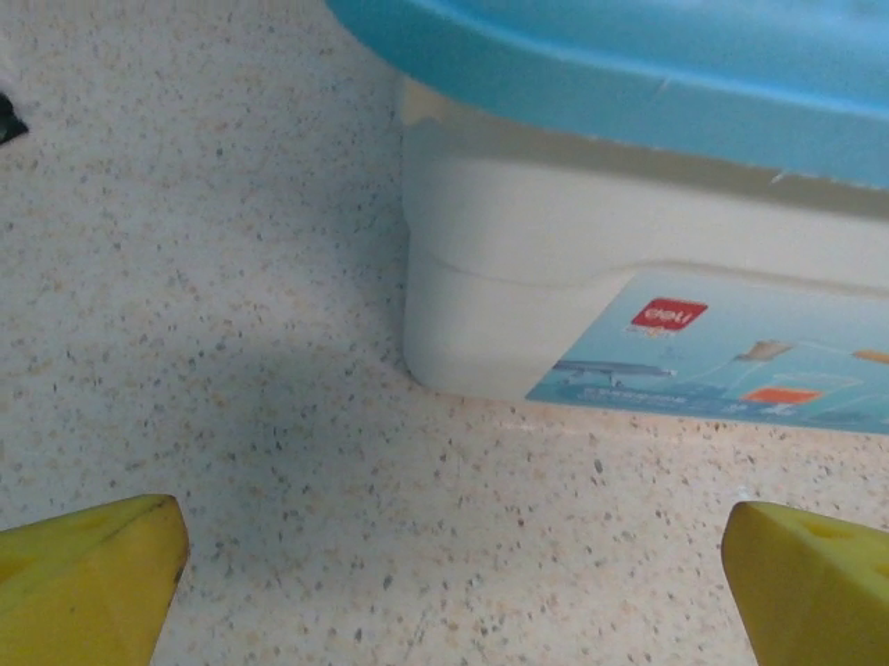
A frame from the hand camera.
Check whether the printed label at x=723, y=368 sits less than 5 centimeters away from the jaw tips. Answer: No
